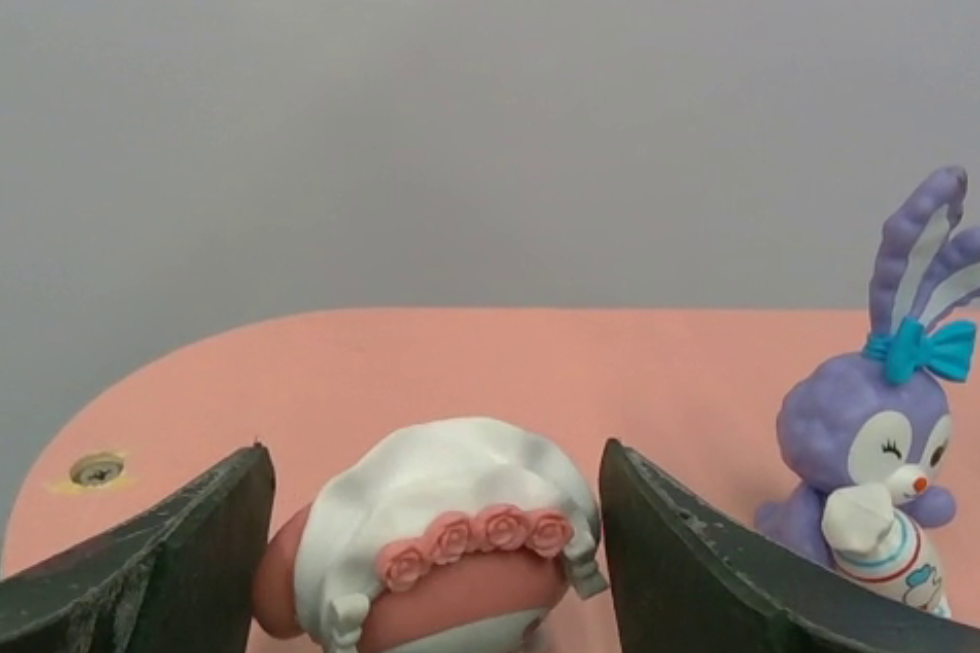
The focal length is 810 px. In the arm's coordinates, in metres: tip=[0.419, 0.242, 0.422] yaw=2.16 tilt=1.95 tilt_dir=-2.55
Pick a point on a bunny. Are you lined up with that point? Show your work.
Bunny: pixel (880, 450)
Going straight down, the gripper lands at: (437, 624)
Gap right in the image ≈ 0.084 m
Gap up in the image ≈ 0.004 m
Image right, in the arm's axes = (cos(yaw), sin(yaw)) = (cos(2.16), sin(2.16)) = (-0.556, 0.831)
Image up, in the arm's axes = (-sin(yaw), cos(yaw)) = (-0.831, -0.556)
Move = gap right × image right + gap up × image up = 0.084 × (-0.556, 0.831) + 0.004 × (-0.831, -0.556) = (-0.050, 0.068) m
Goal = tip + move = (0.419, 0.242) + (-0.050, 0.068) = (0.369, 0.310) m
Length of the move = √((-0.050)² + 0.068²) = 0.084 m
Lined up (within 0.02 m)? 0.084 ≥ 0.02, so no
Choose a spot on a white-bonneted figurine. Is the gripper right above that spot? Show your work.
White-bonneted figurine: pixel (449, 571)
Going straight down, the gripper lands at: (437, 624)
Gap right in the image ≈ 0.002 m
Gap up in the image ≈ -0.035 m, after correcting for the viewing angle (in raw pixels, the point is above the landing spot)
Image right, in the arm's axes = (cos(yaw), sin(yaw)) = (cos(2.16), sin(2.16)) = (-0.556, 0.831)
Image up, in the arm's axes = (-sin(yaw), cos(yaw)) = (-0.831, -0.556)
Move = gap right × image right + gap up × image up = 0.002 × (-0.556, 0.831) + (-0.035) × (-0.831, -0.556) = (0.028, 0.021) m
Goal = tip + move = (0.419, 0.242) + (0.028, 0.021) = (0.447, 0.263) m
Length of the move = √(0.028² + 0.021²) = 0.035 m
Lined up (within 0.02 m)? 0.035 ≥ 0.02, so no
